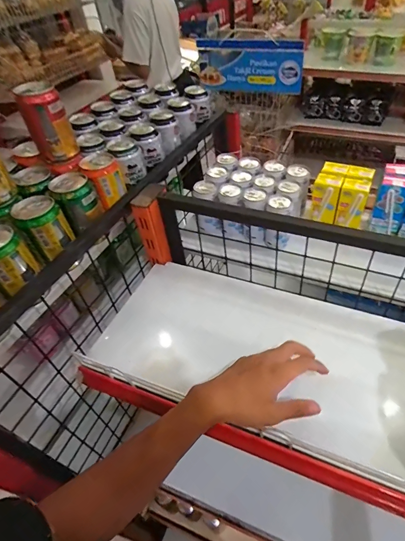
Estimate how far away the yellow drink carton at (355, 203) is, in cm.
64.7
